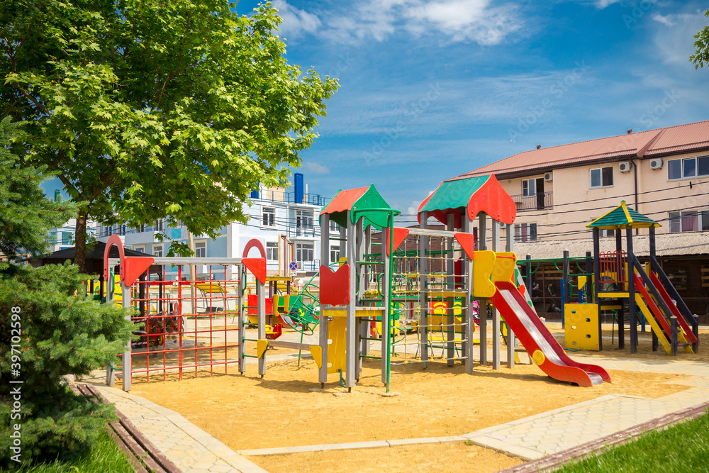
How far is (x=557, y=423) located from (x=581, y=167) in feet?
90.3

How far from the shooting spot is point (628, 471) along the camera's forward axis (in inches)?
170

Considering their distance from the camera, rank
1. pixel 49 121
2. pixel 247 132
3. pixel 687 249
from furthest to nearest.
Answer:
pixel 687 249, pixel 247 132, pixel 49 121

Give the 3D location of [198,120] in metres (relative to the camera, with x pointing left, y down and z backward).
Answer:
(3.49, -2.58, -11.87)

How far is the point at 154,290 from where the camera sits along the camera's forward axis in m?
27.0

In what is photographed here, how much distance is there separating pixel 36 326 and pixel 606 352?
13.3m

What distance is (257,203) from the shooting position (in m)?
47.4

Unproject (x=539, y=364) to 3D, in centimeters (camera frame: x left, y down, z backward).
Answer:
(-330, 228, -947)

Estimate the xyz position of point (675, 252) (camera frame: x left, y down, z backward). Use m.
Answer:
(-13.78, 0.67, -22.86)

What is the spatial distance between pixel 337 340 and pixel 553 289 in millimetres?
21244

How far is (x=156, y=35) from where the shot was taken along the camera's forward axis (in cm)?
1147

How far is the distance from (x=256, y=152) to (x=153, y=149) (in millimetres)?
2626

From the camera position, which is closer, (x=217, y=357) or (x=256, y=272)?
(x=256, y=272)

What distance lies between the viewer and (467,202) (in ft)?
36.5

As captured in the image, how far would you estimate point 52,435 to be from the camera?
418 centimetres

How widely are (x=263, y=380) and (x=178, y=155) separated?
479 centimetres

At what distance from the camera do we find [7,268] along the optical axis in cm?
450

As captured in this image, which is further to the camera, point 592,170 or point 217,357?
point 592,170

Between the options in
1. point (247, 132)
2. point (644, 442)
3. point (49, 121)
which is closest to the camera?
point (644, 442)

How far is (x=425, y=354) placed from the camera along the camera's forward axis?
11.2 meters

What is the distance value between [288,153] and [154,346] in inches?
258

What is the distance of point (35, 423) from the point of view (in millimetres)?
4121

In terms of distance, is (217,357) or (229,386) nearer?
(229,386)
